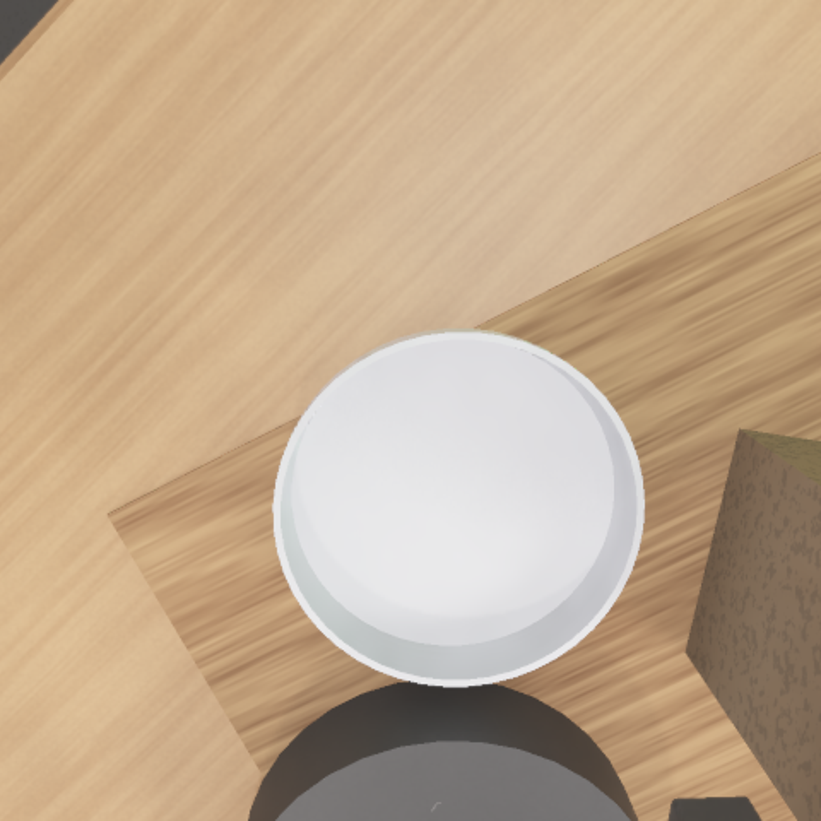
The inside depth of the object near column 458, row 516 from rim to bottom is 0.4 in.
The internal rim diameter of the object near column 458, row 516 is 1.9 in.
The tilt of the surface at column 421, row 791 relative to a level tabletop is 0 deg.
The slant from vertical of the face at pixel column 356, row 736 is 0 deg.
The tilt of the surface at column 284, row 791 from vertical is 0 deg.
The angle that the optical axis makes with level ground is 77 deg.
